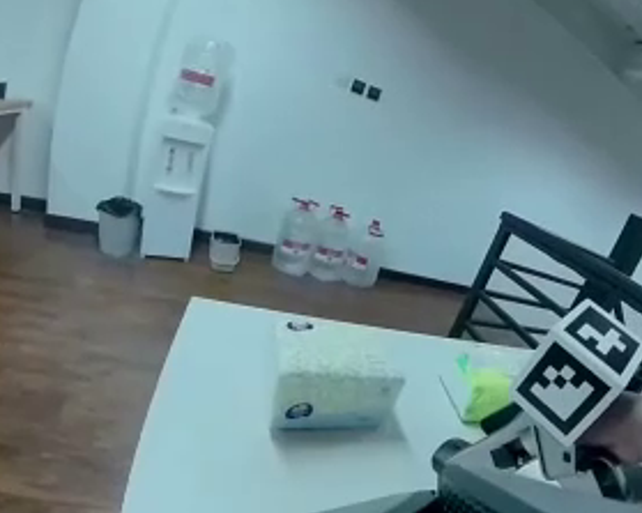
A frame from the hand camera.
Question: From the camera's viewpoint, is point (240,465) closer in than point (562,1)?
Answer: Yes

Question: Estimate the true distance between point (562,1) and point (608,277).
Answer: 2.94 metres

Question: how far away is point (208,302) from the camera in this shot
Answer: 0.52 metres

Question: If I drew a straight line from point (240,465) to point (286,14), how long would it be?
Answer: 2.66 metres

